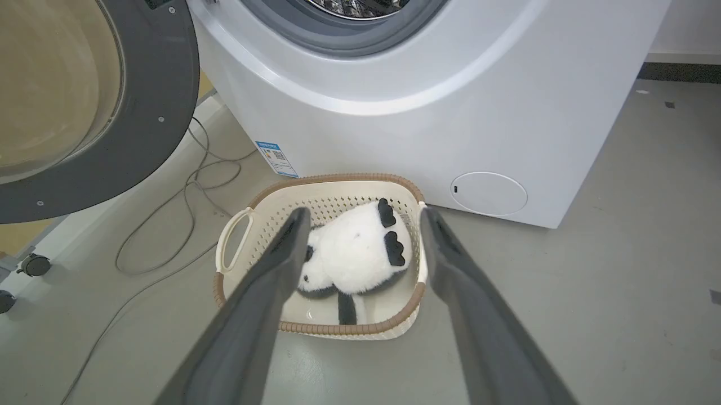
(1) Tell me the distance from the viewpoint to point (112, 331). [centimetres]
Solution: 56.7 cm.
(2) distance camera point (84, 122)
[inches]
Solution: 13.5 in.
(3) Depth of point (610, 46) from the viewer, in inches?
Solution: 9.1 in.
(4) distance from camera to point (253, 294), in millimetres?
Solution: 70 mm.
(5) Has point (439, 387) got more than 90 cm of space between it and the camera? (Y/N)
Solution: N.
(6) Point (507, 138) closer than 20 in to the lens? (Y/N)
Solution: Y.
